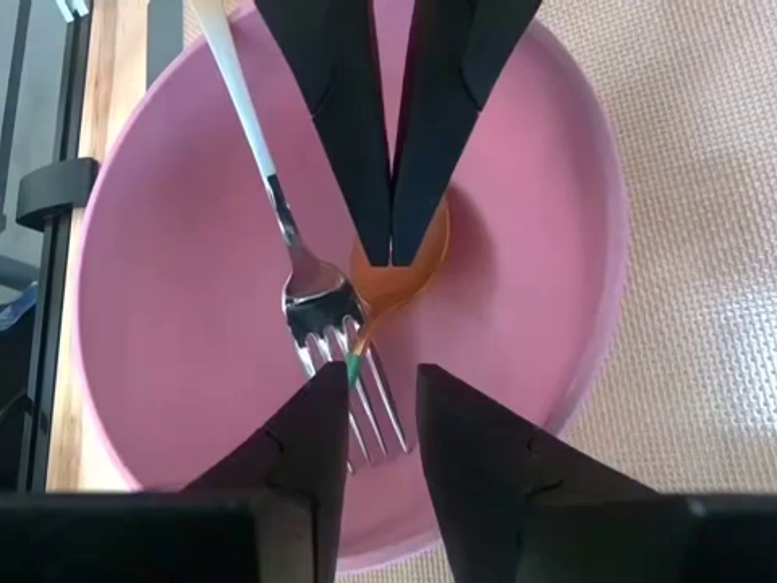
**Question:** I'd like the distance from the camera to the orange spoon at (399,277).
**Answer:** 0.164 m

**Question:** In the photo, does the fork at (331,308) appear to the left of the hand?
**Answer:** yes

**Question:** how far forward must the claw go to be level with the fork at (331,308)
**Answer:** 0.048 m

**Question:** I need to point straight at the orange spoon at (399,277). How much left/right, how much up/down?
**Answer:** right by 0.010 m, up by 0.003 m

